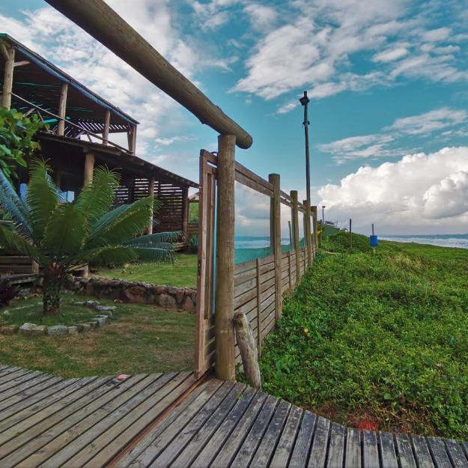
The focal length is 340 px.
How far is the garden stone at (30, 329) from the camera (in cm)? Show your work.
Opposite edges: (19, 327), (45, 329)
True size ≈ 38.4 cm
Apparent size = sqrt((45 - 19)^2 + (329 - 327)^2) = 26 px
Depth = focal length * true size / apparent size = 340 * 38.4 / 26 = 502.2 cm
